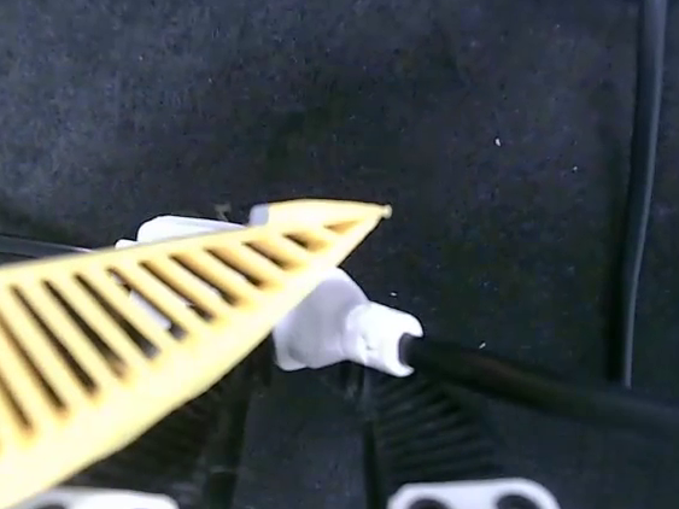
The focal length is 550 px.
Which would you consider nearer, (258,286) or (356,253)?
(258,286)

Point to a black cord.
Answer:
(519, 388)

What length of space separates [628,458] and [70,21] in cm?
19.5

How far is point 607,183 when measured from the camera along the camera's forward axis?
0.488 ft

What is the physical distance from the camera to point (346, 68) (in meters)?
0.14

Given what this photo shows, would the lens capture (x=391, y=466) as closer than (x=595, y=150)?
Yes

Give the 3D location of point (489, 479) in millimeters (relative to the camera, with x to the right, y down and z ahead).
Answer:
(21, 32, 79)

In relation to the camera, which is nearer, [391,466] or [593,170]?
[391,466]

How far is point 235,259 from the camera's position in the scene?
0.202ft

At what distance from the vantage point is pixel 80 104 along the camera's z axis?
5.72 inches

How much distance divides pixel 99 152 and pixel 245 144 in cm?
4.0

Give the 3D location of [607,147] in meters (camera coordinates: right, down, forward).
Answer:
(0.070, -0.028, 0.147)

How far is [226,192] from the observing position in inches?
5.86

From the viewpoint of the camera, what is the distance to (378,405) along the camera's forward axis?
0.10 m

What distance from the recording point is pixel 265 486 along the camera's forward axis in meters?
0.16

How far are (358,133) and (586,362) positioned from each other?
0.293ft

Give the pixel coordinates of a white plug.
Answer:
(328, 325)

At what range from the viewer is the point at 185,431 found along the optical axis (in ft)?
0.29
